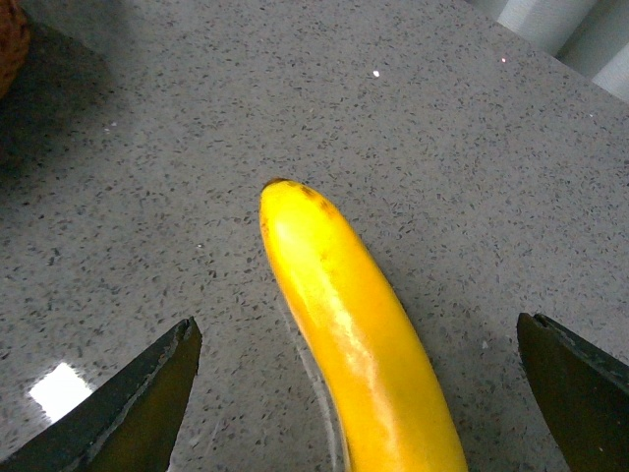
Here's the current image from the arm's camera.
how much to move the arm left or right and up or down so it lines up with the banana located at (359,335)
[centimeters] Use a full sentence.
To point right at the banana located at (359,335), I need to shift 0.6 centimeters right and 1.8 centimeters down.
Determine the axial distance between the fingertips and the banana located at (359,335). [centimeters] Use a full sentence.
For the fingertips to be even with the banana located at (359,335), the arm must advance 1.6 centimeters.
